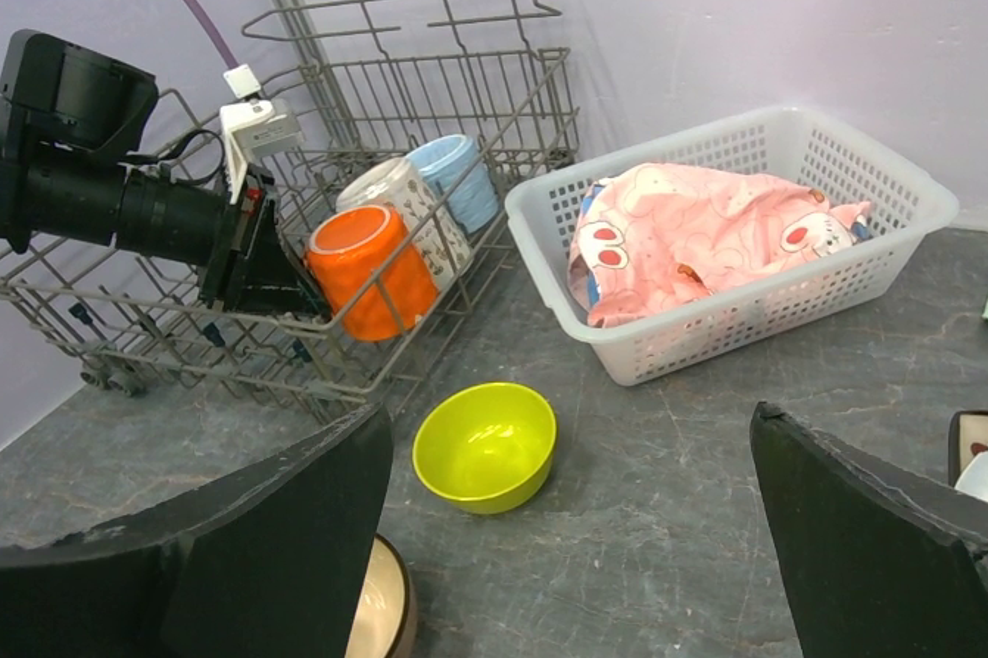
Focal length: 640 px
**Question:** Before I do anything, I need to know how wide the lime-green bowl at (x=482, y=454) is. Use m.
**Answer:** Approximately 0.109 metres.

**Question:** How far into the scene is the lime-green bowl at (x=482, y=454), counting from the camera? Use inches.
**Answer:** Approximately 21.0 inches.

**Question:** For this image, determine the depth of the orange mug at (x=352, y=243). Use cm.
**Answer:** Approximately 49.7 centimetres.

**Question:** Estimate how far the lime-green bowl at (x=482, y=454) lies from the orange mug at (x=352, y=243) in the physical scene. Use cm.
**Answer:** Approximately 19.9 centimetres.

